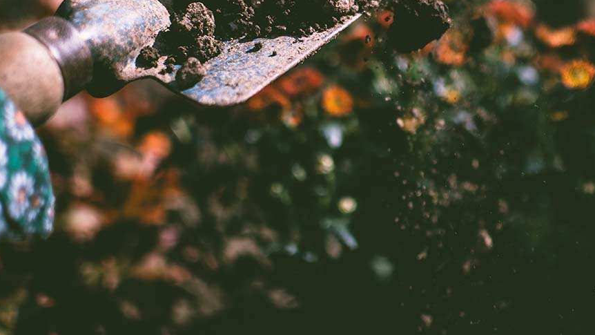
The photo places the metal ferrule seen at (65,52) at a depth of 28.8 centimeters.
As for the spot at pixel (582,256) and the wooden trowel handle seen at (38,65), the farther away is the spot at pixel (582,256).
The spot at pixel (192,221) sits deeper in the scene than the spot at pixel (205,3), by 8.6 centimeters.
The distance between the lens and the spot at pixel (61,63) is 28.5 centimeters.
